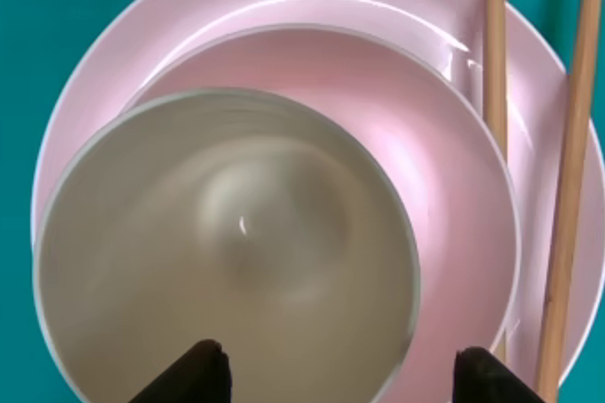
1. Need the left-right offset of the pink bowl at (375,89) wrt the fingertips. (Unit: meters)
Right 0.010 m
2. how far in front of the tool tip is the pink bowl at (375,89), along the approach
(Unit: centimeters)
9.5 cm
